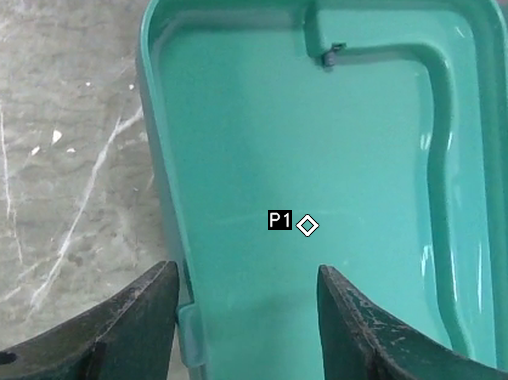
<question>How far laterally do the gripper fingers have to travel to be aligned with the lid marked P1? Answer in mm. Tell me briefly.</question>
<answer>Probably 11 millimeters to the right.</answer>
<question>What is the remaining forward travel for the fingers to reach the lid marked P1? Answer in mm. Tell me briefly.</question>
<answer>19 millimeters along the approach axis.</answer>
